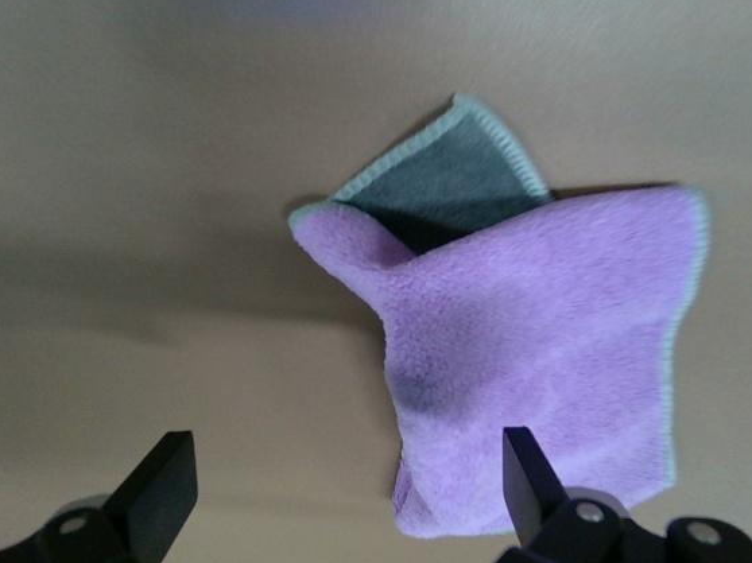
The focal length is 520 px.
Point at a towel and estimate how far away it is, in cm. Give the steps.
Pixel: (537, 318)
Edges: (386, 359), (705, 245)
Apparent span = √((705 - 386)² + (359 - 245)²) = 339 px
Actual span ≈ 12.0 cm
Distance from the camera = focal length · actual span / apparent span = 520 · 12.0 / 339 = 18.4 cm
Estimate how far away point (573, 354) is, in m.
0.198
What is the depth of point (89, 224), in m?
0.183
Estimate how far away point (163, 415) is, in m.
0.223
